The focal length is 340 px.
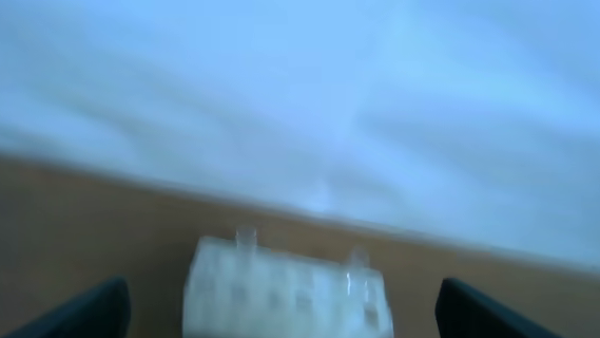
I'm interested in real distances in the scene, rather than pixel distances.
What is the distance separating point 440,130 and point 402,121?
4.5 cm

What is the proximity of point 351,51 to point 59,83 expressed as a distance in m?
0.323

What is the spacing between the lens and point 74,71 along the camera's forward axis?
35.8 centimetres

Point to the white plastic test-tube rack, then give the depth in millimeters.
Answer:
(287, 312), 299 millimeters

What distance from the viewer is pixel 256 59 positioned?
344 mm

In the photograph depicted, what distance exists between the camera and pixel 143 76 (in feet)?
1.176

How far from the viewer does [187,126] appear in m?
0.399

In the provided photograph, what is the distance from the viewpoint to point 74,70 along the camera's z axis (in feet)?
1.171

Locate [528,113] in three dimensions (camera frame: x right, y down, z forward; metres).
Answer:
(0.241, -0.058, 0.373)

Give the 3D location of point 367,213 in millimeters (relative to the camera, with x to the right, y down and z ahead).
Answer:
(93, 62, 481)

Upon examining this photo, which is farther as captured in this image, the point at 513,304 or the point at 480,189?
the point at 513,304

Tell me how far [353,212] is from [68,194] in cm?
38.3

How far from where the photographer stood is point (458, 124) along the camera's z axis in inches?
15.12

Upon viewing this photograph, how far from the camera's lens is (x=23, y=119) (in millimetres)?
403

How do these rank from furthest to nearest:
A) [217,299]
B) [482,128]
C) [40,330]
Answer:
[482,128], [217,299], [40,330]

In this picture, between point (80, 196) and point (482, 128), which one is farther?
point (80, 196)

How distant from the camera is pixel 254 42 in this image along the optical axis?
33.2cm

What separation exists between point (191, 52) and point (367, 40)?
0.174 metres
